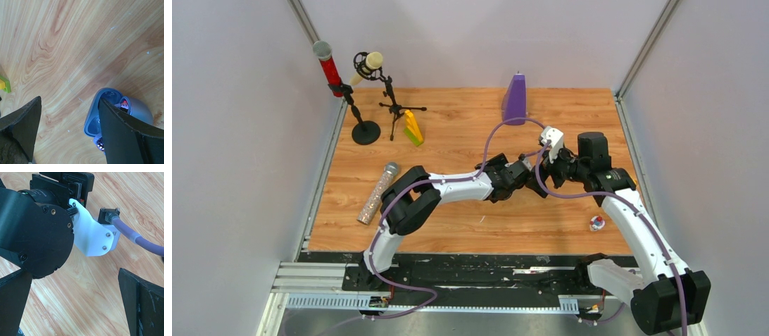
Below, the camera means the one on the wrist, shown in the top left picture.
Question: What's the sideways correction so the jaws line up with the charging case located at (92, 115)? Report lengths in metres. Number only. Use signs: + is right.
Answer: 0.02

